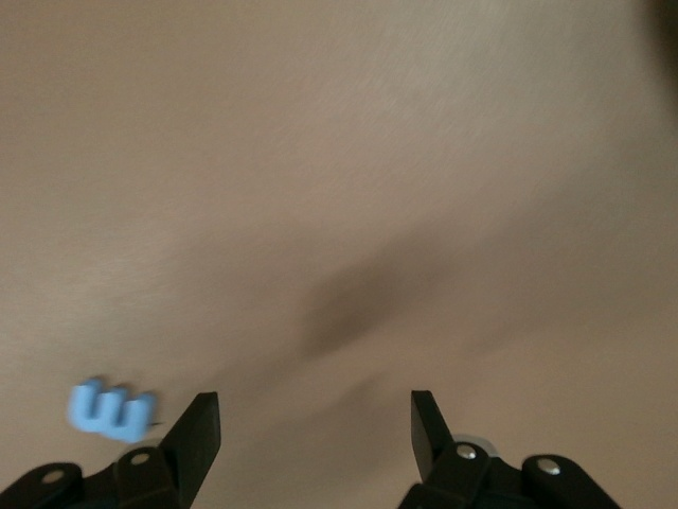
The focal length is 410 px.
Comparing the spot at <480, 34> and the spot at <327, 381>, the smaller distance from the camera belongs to the spot at <480, 34>.
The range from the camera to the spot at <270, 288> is 19.5 centimetres.
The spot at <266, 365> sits 20.1 centimetres from the camera.
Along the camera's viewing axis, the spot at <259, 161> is 18.6 centimetres out.
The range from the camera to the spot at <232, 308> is 19.7 centimetres.
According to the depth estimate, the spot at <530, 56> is 17.6 centimetres from the camera.
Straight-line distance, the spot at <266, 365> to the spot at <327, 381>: 3.1 centimetres.
